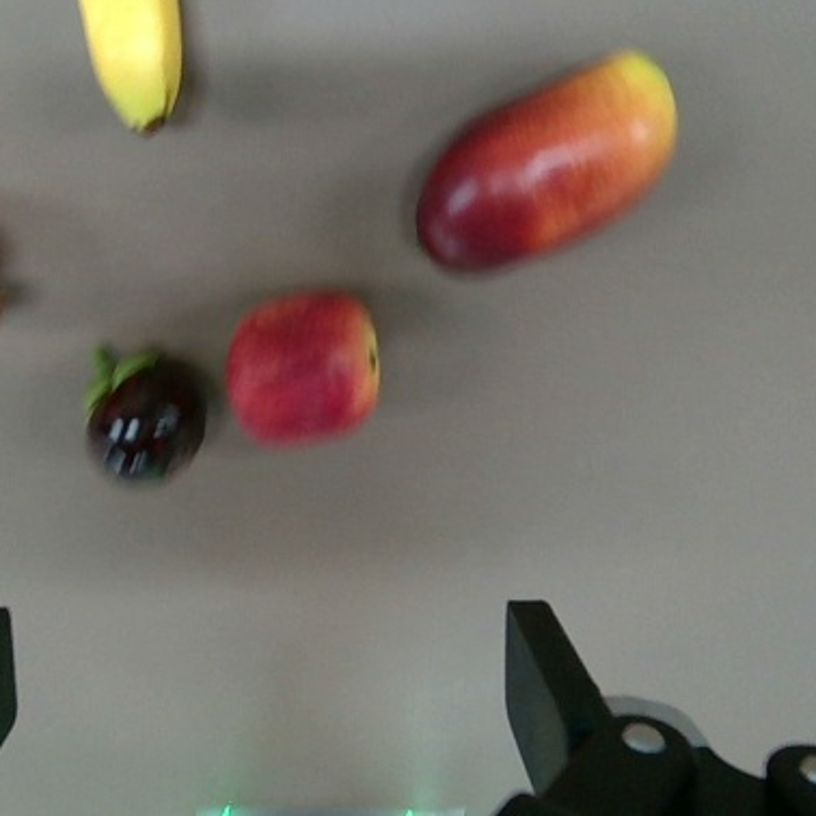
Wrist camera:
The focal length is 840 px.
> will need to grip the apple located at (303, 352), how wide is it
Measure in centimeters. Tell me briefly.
The apple located at (303, 352) measures 6.9 cm across.
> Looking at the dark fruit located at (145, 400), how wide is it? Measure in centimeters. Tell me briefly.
The dark fruit located at (145, 400) measures 5.6 cm across.
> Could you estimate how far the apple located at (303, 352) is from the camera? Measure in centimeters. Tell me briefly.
The apple located at (303, 352) is at a depth of 37.1 cm.
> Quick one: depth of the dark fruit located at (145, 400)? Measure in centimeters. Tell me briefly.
The camera is separated from the dark fruit located at (145, 400) by 40.1 cm.
